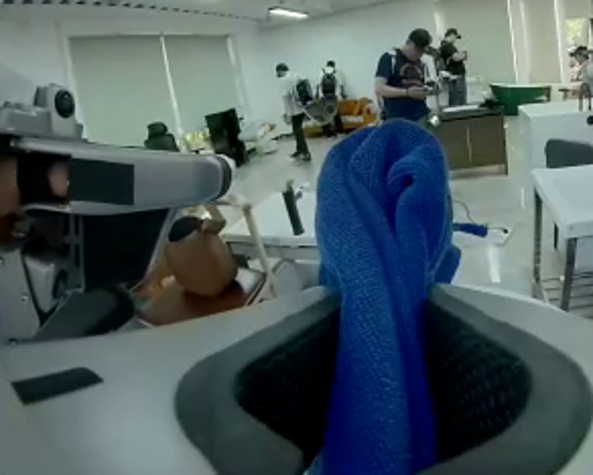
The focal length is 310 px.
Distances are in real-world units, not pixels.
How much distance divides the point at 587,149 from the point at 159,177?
1.656 meters

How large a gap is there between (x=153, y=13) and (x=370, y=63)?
3.639m

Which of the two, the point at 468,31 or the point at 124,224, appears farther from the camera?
the point at 468,31

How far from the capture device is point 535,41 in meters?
3.260

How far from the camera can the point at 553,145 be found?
116.9 cm

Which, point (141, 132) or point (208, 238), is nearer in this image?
point (208, 238)

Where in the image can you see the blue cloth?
[376, 287]

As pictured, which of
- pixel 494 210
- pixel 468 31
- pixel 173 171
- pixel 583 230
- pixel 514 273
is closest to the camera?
pixel 173 171

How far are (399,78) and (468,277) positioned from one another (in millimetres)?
1558

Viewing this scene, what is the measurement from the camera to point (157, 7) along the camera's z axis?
393.8cm

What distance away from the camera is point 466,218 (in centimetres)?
221.4

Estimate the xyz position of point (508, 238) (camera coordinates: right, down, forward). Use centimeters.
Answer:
(141.9, 9.2, 181.7)

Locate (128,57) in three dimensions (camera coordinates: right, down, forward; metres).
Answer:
(-2.666, -2.405, 4.024)

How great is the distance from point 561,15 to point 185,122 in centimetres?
679.2

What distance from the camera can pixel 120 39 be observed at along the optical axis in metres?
3.826

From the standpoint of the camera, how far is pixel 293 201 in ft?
3.778

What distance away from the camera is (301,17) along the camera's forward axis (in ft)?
14.384

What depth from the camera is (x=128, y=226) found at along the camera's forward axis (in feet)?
0.579
